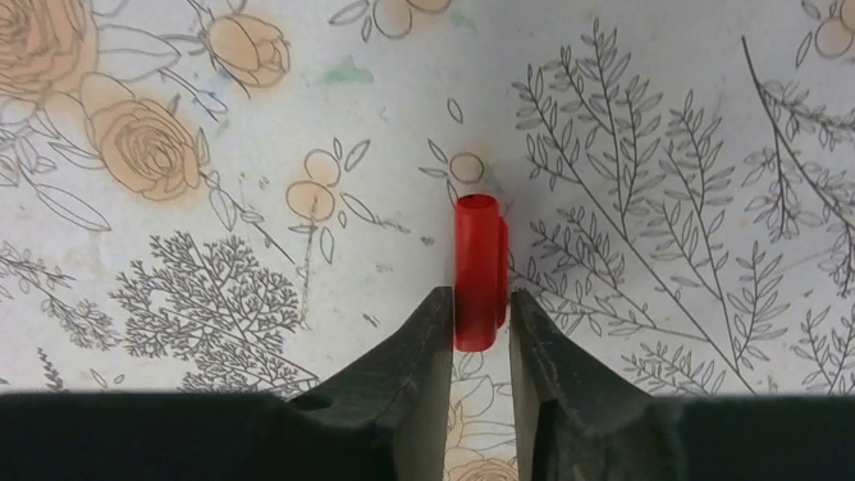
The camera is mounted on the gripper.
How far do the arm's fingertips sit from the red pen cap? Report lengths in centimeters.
approx 1.4 cm

